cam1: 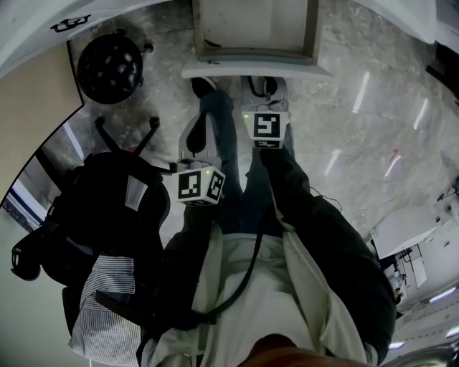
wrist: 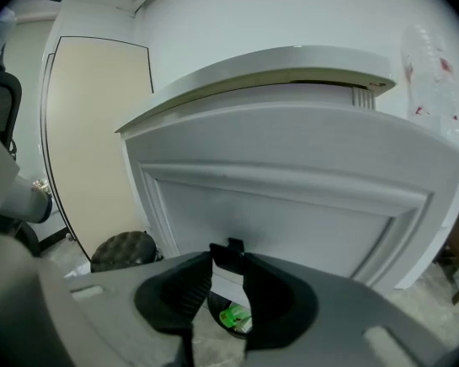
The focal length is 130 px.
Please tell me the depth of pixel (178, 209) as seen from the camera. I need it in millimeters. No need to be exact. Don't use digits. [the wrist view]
one hundred twenty-three millimetres

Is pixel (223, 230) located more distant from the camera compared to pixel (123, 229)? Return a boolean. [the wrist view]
false

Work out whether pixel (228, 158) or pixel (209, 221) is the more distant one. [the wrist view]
pixel (209, 221)

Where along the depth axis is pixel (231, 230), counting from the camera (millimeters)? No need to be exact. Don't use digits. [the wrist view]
one hundred six millimetres

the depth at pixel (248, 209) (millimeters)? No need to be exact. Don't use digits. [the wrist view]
ninety-eight millimetres

